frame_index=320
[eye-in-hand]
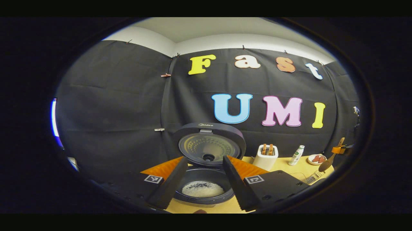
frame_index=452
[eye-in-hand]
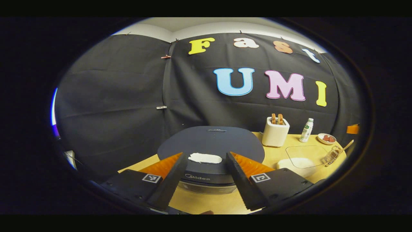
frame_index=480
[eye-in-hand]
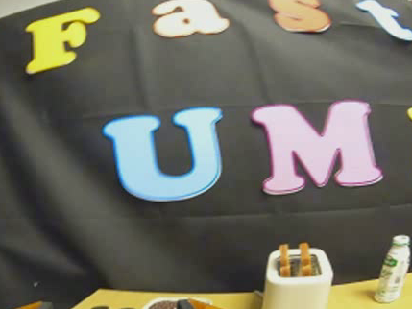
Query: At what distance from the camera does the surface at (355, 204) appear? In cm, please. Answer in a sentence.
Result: It's 87.0 cm away.
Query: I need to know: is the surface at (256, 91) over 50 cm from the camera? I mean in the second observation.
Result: yes
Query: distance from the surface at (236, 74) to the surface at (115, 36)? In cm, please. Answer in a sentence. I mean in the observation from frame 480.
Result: I'd say 41.3 cm.
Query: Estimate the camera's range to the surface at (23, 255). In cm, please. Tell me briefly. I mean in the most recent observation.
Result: About 90.2 cm from the camera.
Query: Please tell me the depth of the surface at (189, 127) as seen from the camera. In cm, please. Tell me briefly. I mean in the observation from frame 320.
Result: Roughly 29.2 cm from the viewpoint.
